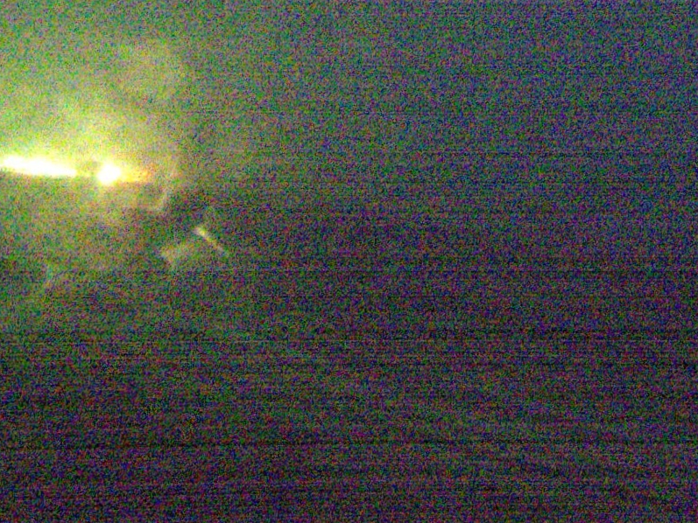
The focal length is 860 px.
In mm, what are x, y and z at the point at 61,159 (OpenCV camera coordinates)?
(-3237, -1150, 10874)

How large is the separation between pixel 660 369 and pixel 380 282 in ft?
43.7

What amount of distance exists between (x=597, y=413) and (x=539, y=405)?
0.80 metres

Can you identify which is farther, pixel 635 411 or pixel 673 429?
pixel 635 411

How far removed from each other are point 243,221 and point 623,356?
15280mm

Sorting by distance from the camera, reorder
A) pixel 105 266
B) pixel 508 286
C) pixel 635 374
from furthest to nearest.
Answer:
pixel 508 286, pixel 105 266, pixel 635 374

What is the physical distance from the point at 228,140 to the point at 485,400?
23.5 ft

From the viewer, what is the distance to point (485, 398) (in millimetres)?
11339

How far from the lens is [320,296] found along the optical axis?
2144 cm

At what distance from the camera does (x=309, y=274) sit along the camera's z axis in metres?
28.5

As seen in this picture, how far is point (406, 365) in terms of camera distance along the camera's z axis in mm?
12964

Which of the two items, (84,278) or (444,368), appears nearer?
(444,368)

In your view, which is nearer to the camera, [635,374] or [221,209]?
[221,209]

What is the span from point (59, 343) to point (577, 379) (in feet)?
29.4

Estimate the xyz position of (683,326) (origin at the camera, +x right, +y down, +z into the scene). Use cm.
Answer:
(1190, 228, 2927)

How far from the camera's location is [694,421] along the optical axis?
10654 mm

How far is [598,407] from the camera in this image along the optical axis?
10980mm

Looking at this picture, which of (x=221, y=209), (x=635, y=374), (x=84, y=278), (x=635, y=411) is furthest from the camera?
(x=84, y=278)

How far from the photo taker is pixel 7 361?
7.40 meters

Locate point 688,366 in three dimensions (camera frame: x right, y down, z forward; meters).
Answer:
(7.22, 2.17, 17.49)

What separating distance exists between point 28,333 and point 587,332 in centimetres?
1800

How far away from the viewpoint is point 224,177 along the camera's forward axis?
488 centimetres

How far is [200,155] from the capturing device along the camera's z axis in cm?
500
